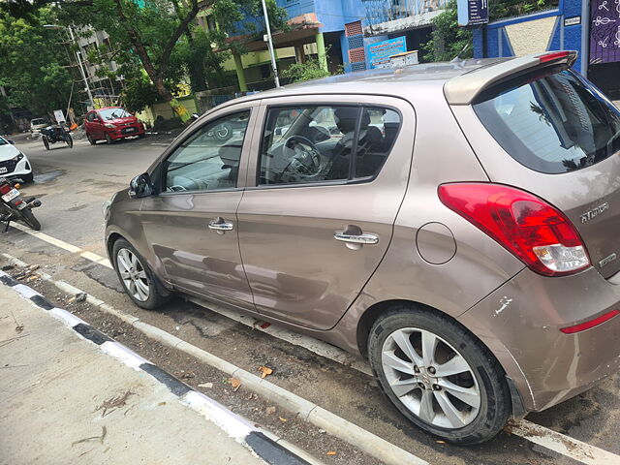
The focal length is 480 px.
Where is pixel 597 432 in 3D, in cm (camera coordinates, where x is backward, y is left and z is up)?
(-236, -142, -99)

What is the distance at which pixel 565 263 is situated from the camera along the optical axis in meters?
1.92

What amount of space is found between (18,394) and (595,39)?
13606 millimetres

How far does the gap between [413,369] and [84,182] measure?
12.0 m

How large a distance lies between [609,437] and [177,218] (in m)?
2.85

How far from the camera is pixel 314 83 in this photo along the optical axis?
287 cm

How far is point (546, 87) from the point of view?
231 centimetres

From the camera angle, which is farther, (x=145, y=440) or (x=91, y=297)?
(x=91, y=297)

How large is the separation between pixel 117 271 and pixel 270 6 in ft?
68.1

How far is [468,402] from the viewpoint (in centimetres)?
220

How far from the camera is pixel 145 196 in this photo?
12.2 feet

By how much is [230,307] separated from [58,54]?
4558cm

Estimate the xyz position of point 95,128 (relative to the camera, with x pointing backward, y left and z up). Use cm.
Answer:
(-2320, 1044, 507)

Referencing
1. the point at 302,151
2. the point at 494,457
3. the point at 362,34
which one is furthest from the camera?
the point at 362,34

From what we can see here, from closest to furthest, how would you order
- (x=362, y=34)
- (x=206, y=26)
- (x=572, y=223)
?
1. (x=572, y=223)
2. (x=362, y=34)
3. (x=206, y=26)

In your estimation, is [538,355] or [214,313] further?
[214,313]

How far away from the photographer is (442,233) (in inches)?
79.3

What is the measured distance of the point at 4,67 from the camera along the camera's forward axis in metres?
36.8

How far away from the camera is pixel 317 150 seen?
2.67 m

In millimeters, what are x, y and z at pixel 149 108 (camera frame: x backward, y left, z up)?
(-30469, 10245, 7893)

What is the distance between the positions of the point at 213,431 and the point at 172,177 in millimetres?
1882

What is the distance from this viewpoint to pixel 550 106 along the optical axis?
7.39 ft

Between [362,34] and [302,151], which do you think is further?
[362,34]
